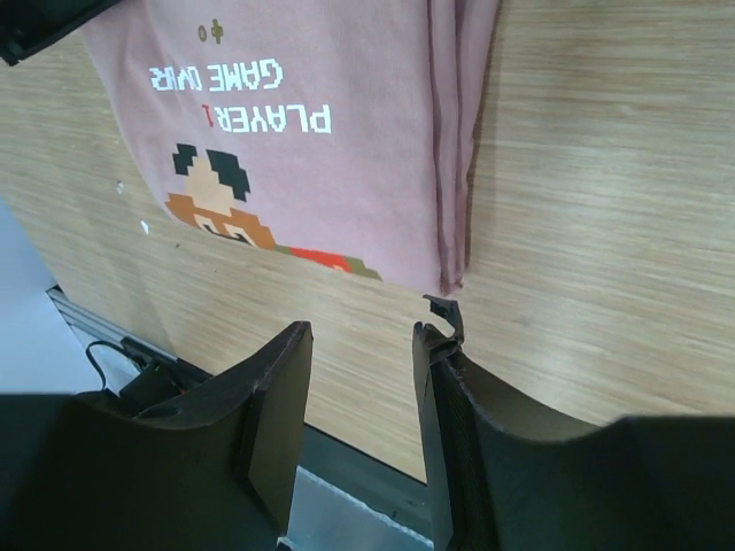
[request] Pick the nearer of pixel (331,239) and pixel (392,74).
[reply] pixel (392,74)
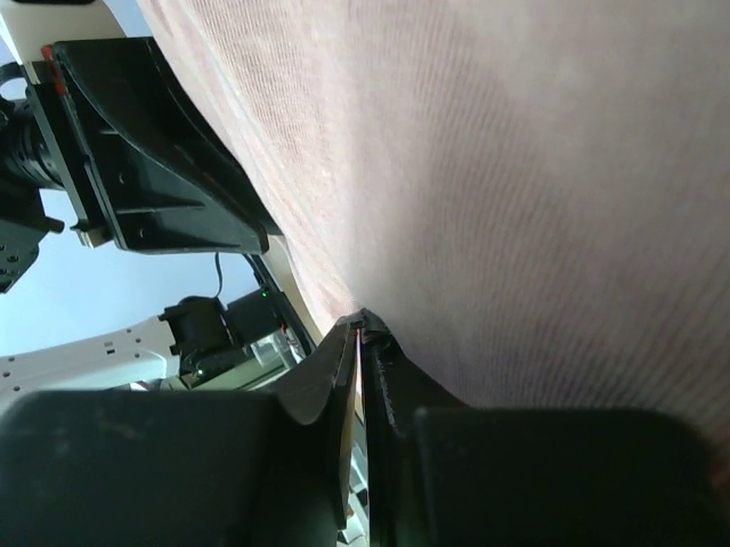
[request] Pick the nearer of pixel (632,451) and pixel (212,275).
[reply] pixel (632,451)
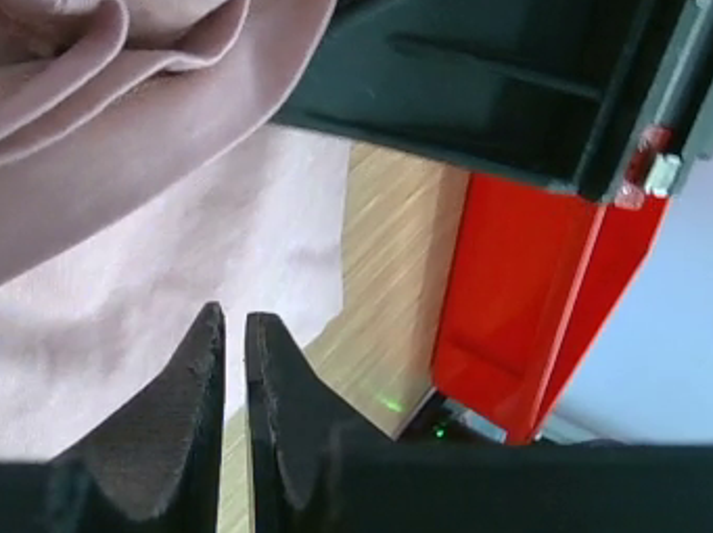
[request] Pick the nearer of pixel (458,95) and pixel (475,270).
[reply] pixel (458,95)
